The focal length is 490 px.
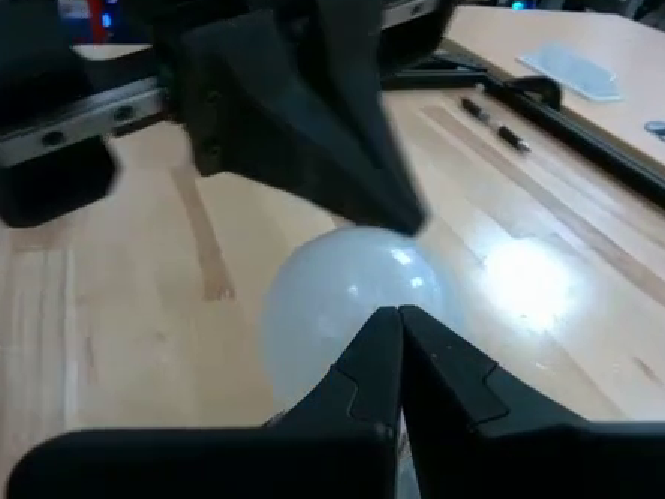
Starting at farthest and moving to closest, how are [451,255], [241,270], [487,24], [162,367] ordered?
[487,24] → [451,255] → [241,270] → [162,367]

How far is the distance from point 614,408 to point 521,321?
7.5cm

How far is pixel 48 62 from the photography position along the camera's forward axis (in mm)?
118

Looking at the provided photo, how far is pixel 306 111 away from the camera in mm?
140

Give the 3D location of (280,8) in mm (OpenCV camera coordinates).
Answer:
(-16, -73, 148)

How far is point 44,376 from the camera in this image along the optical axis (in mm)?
260

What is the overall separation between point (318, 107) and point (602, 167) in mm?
486

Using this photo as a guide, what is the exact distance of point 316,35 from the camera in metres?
0.147

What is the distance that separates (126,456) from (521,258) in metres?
0.375

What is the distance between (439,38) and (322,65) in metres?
0.088

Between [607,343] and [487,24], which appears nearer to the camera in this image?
[607,343]

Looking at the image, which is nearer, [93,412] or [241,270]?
[93,412]

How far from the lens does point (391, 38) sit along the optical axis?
20.8cm

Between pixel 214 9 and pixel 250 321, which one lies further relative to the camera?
pixel 250 321

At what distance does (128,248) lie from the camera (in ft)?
1.124

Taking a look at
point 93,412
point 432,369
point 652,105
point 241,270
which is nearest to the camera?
point 432,369

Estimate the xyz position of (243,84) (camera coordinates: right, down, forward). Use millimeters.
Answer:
(-24, -45, 134)

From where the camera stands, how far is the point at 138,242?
349 mm

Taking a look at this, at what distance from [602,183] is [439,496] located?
506mm

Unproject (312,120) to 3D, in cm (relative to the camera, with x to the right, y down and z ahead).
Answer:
(-0.6, -3.7, 13.9)

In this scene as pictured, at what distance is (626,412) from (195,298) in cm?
26.7

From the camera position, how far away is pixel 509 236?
1.300 ft

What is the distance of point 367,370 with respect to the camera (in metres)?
0.074
